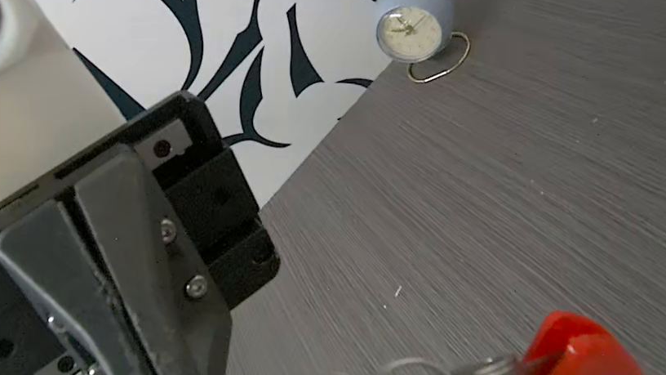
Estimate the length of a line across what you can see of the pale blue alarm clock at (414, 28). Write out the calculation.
True size ≈ 8.6 cm
Endpoints: (378, 45), (453, 12)
Size in the image = √((453 - 378)² + (45 - 12)²) = 82 px
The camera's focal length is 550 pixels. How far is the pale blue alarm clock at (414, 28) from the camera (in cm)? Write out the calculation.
Depth = focal length × true size / size in the image = 550 × 8.6 / 82 = 57.7 cm
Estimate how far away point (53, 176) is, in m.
0.170
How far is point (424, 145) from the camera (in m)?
0.579
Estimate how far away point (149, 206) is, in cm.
14.7
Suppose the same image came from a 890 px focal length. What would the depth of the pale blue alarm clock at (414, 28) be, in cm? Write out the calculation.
Depth = focal length × true size / size in the image = 890 × 8.6 / 82 = 93.3 cm
